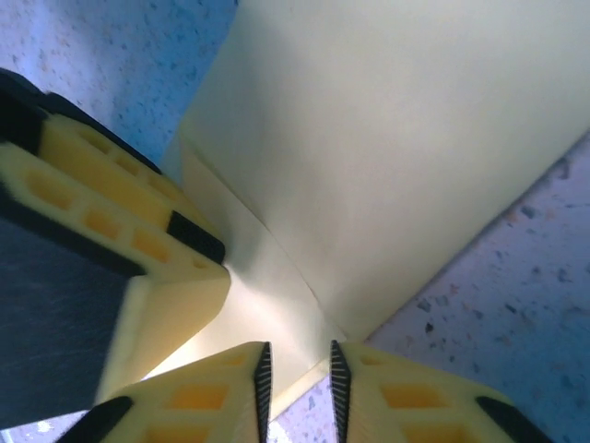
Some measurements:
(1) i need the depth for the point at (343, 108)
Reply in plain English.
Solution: The distance from the camera to the point at (343, 108) is 9.7 centimeters.
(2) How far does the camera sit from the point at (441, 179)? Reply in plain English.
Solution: From where the picture was taken, the point at (441, 179) is about 8.6 centimeters away.
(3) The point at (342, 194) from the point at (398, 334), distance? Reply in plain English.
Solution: As the crow flies, the point at (342, 194) to the point at (398, 334) is 4.0 centimeters.
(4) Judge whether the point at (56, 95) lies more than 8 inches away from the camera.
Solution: nope
